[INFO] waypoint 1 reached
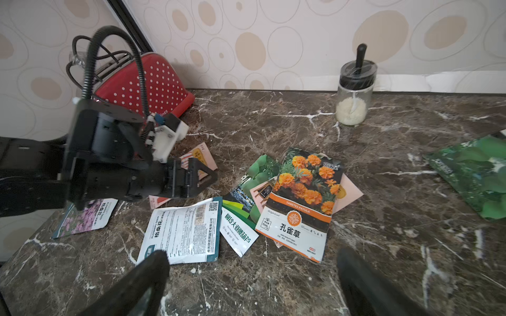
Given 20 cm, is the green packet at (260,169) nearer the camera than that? No.
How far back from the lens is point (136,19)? 63 cm.
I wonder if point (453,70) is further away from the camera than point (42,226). No.
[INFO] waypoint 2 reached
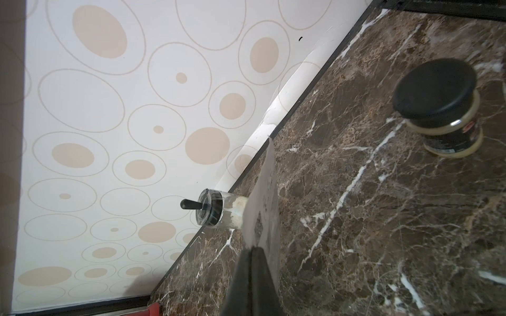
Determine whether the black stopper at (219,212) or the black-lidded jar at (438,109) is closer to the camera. The black-lidded jar.
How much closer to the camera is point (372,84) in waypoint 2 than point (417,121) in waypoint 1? 11 cm.
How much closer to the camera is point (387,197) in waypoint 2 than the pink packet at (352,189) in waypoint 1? 11 cm.
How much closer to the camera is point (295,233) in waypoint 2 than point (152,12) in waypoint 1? 30 cm.
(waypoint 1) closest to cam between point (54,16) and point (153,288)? Point (153,288).
